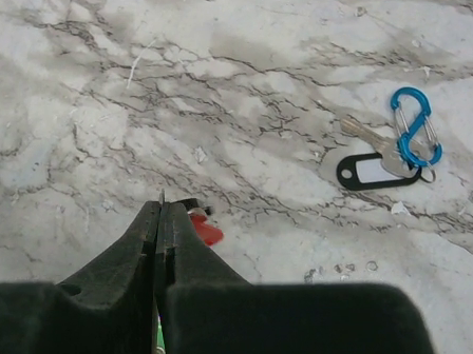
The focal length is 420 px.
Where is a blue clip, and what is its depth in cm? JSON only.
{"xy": [422, 120], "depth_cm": 24.7}
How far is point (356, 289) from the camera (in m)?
0.034
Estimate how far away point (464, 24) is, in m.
0.263
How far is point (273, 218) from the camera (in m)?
0.253
